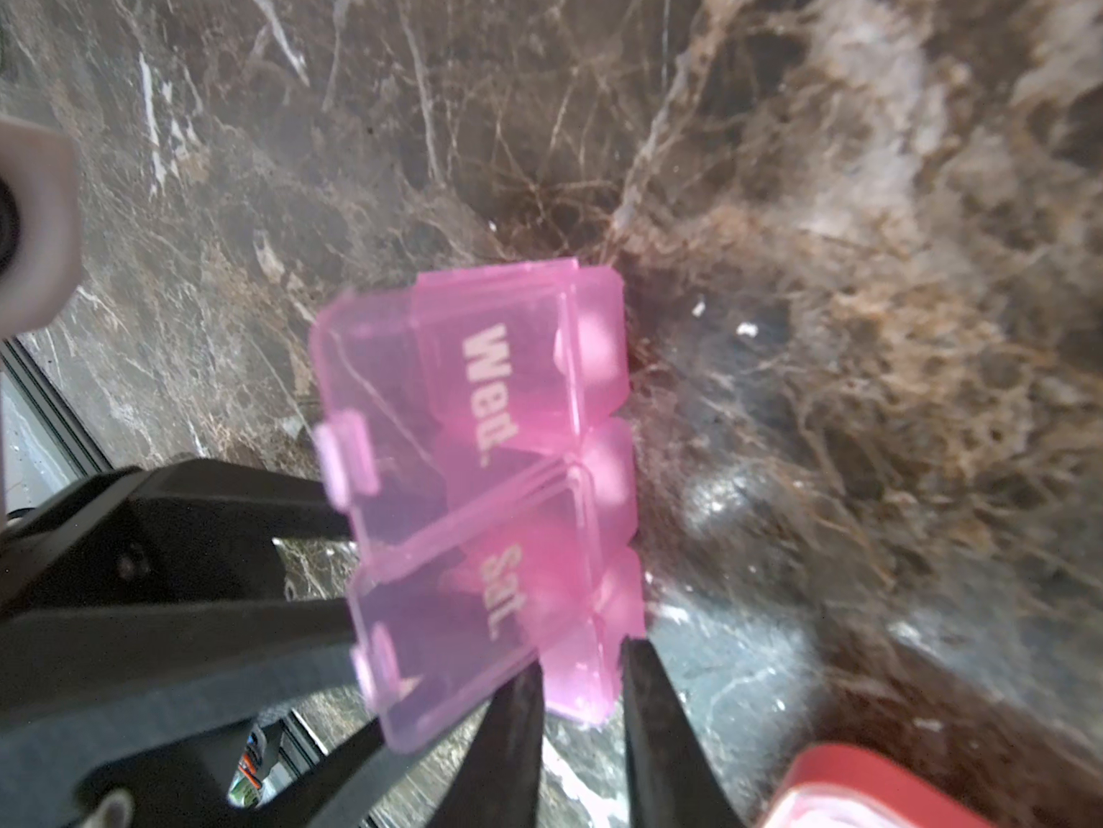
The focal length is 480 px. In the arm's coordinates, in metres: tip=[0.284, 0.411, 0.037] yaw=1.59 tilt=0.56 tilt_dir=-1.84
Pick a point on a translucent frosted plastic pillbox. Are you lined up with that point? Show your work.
Translucent frosted plastic pillbox: pixel (520, 604)
Spot straight below the gripper: (593, 658)
Error right in the image ≈ -0.007 m
Error up in the image ≈ 0.019 m
Image right, in the arm's axes = (cos(yaw), sin(yaw)) = (cos(1.59), sin(1.59)) = (-0.019, 1.000)
Image up, in the arm's axes = (-sin(yaw), cos(yaw)) = (-1.000, -0.019)
Move = error right · image right + error up · image up = -0.007 · (-0.019, 1.000) + 0.019 · (-1.000, -0.019) = (-0.019, -0.007) m
New position = tip + move = (0.284, 0.411) + (-0.019, -0.007) = (0.265, 0.404) m
Distance to move = √((-0.019)² + (-0.007)²) = 0.02025 m
Lined up (within 0.02 m)? 0.02025 ≥ 0.02, so no
